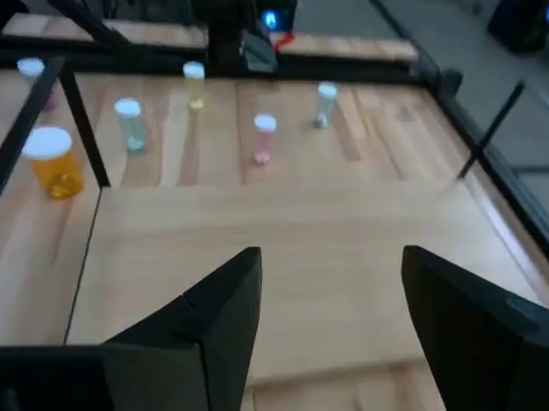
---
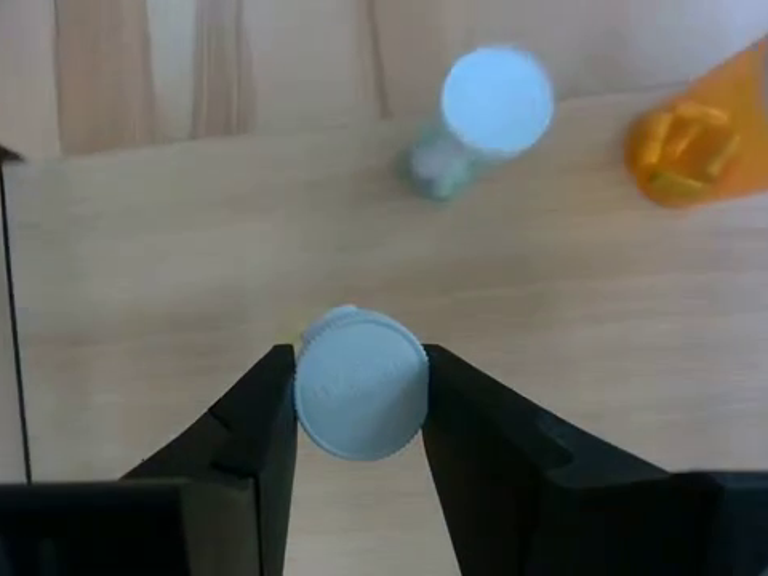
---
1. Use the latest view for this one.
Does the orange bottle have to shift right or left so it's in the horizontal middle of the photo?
left
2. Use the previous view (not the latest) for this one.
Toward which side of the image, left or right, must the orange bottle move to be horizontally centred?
right
